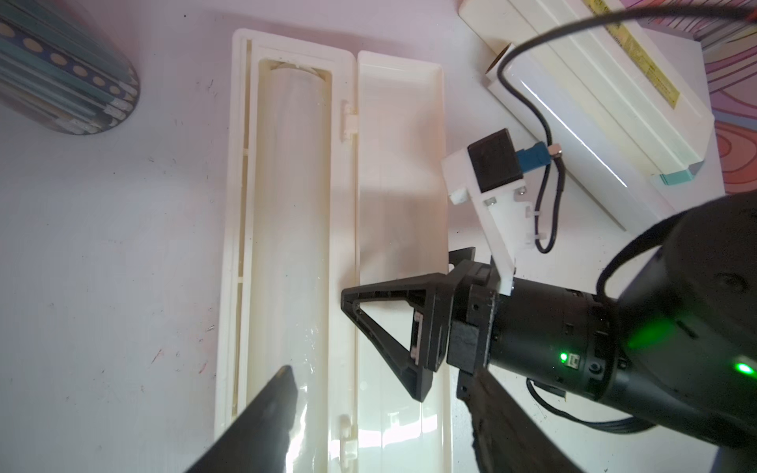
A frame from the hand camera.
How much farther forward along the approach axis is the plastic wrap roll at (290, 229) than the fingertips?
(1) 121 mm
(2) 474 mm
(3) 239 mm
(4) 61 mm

(1)

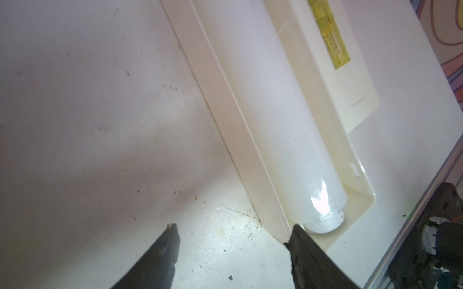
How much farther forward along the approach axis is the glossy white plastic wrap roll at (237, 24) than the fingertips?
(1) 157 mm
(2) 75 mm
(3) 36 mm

(2)

